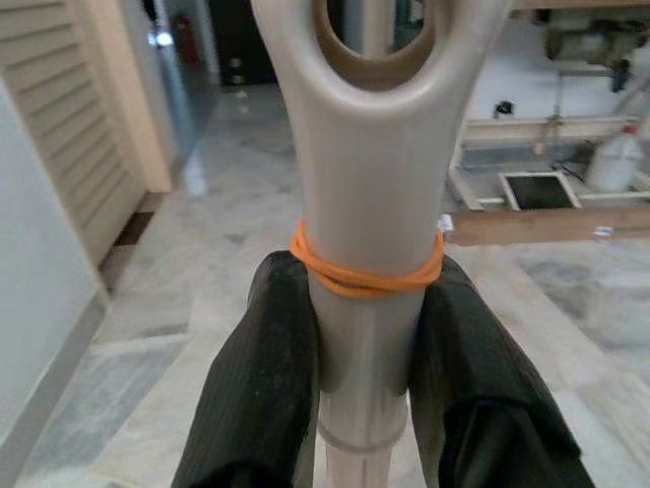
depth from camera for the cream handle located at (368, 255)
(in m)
0.062 m.
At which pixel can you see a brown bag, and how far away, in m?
No brown bag visible.
